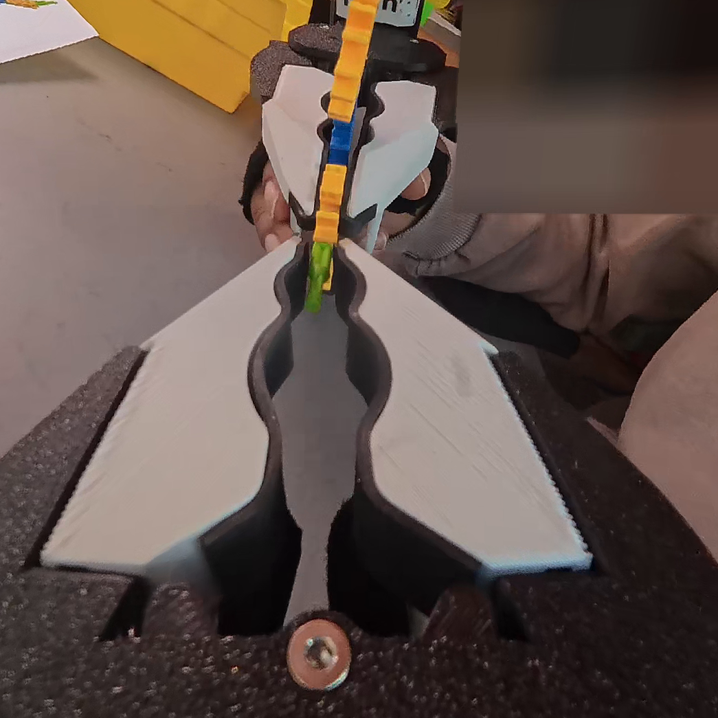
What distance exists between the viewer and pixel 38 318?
215mm

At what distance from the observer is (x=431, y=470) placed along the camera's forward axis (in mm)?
77

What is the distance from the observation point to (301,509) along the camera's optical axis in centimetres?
22.8

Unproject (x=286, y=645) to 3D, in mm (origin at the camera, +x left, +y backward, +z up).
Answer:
(7, -57, -27)

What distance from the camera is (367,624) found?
20.4 cm

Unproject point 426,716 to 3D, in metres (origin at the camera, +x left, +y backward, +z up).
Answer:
(-0.005, -0.052, -0.030)

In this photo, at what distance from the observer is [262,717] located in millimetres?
51

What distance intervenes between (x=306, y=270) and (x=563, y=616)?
0.292ft

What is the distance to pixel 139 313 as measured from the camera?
24.7cm

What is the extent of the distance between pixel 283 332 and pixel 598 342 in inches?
16.85

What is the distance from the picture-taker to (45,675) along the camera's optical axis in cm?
5.2

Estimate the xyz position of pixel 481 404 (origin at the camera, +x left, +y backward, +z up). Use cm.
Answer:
(-1.8, -8.8, -0.6)

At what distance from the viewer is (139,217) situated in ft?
0.959

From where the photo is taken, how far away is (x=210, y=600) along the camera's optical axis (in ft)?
0.244
